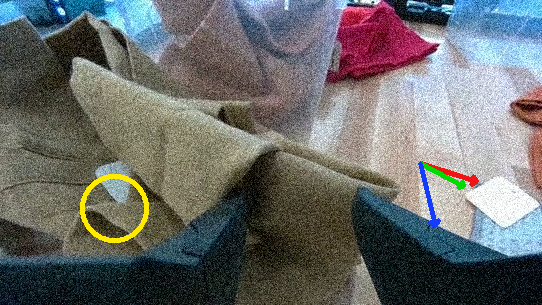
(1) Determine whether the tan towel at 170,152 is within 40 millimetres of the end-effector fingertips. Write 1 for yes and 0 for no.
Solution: 0
